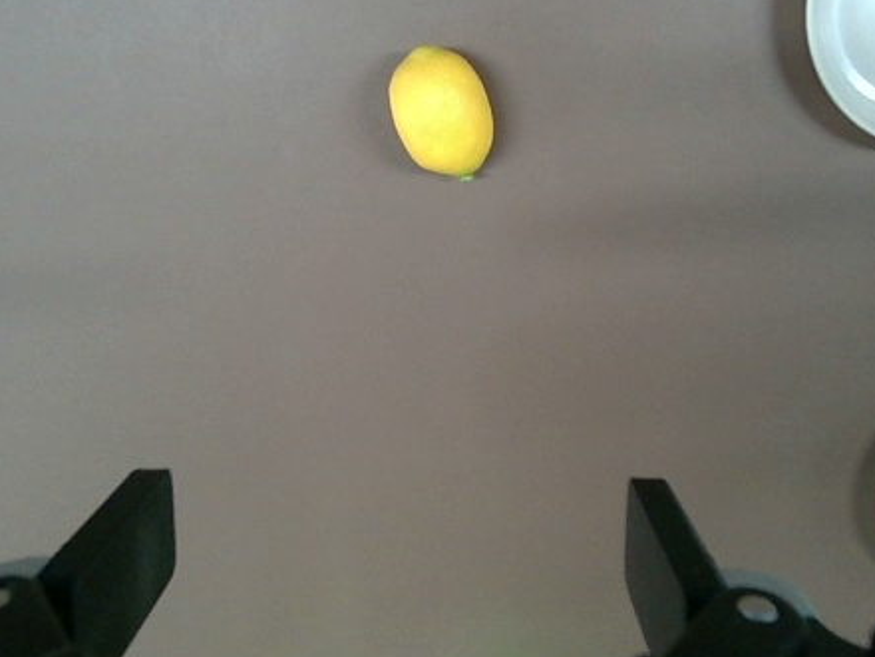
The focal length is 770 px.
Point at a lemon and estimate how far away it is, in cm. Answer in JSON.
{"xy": [440, 110], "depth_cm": 48.1}
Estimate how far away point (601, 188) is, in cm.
54.8
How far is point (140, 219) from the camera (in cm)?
56.1
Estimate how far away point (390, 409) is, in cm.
59.4
